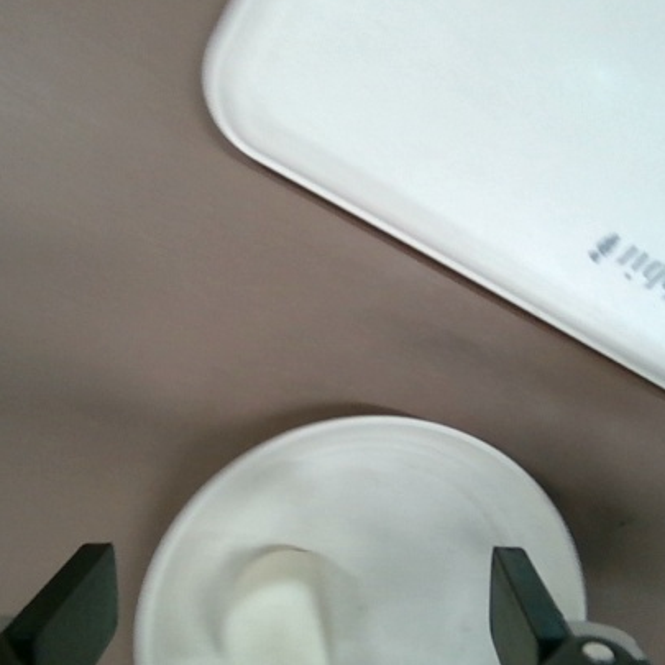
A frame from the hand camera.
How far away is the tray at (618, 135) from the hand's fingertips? 0.238 m
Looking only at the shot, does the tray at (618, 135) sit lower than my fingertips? no
